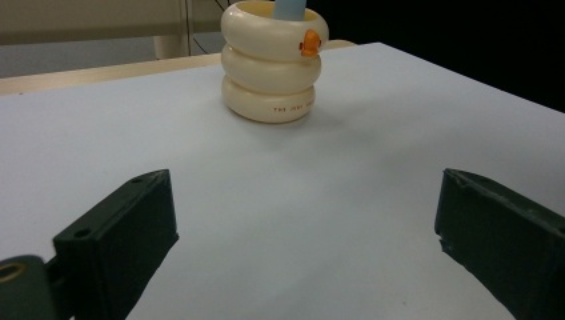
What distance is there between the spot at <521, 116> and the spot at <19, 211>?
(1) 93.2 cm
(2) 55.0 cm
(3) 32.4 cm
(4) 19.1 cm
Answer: 2
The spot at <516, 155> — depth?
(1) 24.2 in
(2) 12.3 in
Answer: 2
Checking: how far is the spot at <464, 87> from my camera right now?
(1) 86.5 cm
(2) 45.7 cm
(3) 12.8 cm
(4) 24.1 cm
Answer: 2
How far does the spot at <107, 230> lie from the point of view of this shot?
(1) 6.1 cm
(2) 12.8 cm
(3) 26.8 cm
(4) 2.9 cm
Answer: 1
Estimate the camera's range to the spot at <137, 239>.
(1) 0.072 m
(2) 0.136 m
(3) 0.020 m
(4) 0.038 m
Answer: 1
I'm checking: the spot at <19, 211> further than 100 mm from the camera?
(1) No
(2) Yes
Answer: 2
